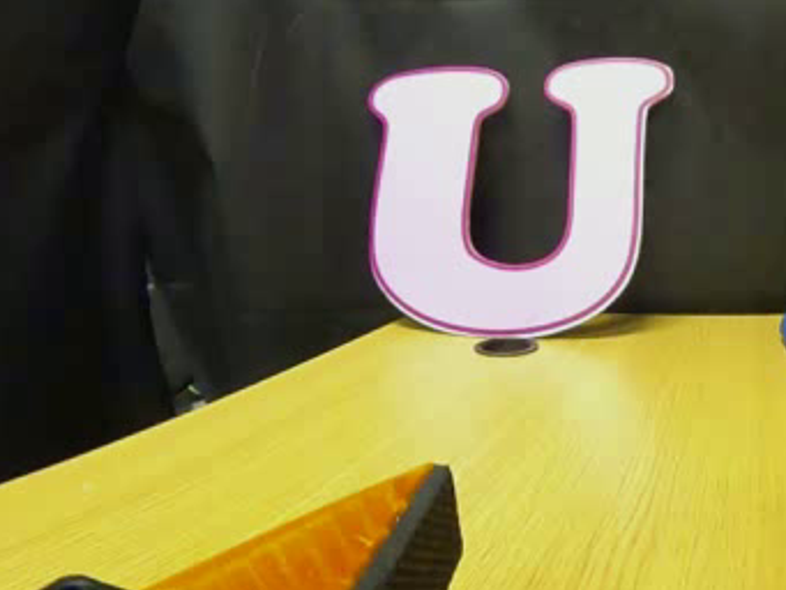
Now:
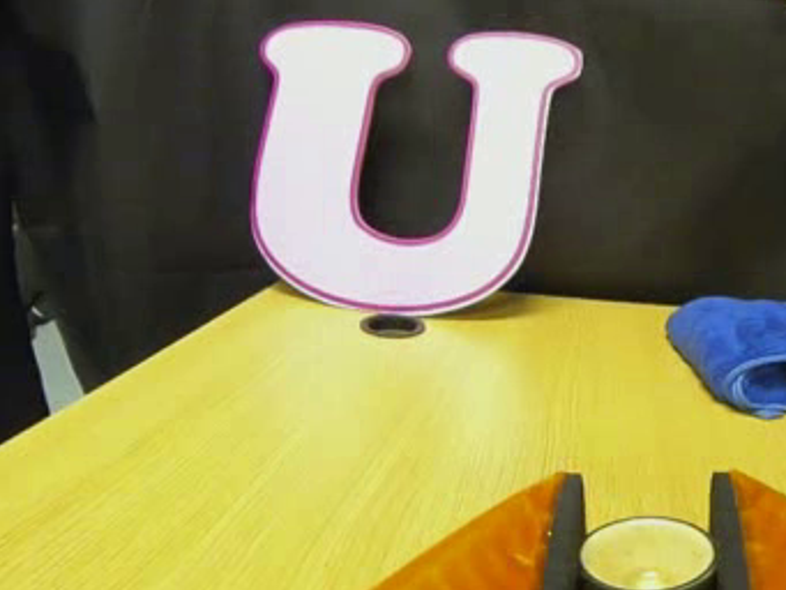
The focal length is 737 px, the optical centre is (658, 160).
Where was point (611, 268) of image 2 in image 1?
[726, 280]
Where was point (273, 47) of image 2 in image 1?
[380, 97]
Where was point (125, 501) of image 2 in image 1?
[206, 482]
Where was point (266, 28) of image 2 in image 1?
[372, 81]
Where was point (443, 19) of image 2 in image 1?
[536, 54]
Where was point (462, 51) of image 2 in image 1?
[557, 82]
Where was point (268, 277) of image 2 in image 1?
[390, 313]
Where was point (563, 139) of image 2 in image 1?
[663, 155]
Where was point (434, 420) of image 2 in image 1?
[538, 428]
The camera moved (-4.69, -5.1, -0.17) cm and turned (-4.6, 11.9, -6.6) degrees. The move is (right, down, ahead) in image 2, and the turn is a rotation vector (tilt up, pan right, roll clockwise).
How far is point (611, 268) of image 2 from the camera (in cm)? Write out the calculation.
Match in image 1: (726, 280)
Lens distortion: too large to triangulate
Depth by eye ≈ 78.1 cm
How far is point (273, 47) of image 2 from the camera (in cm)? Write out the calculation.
Match in image 1: (380, 97)
Lens distortion: too large to triangulate
Depth by eye ≈ 67.7 cm
